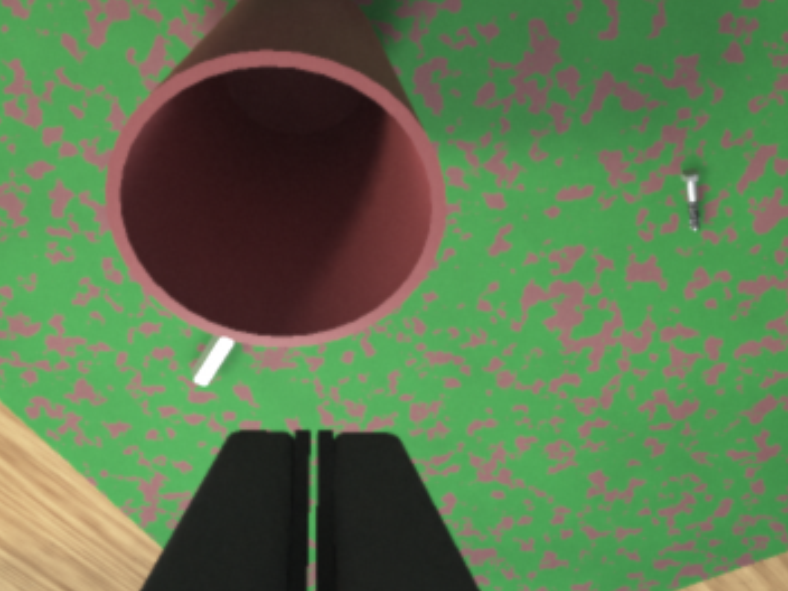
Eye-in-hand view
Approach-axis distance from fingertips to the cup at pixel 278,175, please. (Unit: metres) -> 0.151 m
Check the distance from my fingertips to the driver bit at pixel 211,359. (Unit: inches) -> 8.5 in
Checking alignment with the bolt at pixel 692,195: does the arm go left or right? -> Right
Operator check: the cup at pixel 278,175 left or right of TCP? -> Left
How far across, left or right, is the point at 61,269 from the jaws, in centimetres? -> 8.8 cm to the left
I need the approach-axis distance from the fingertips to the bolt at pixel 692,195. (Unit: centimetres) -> 17.1 cm
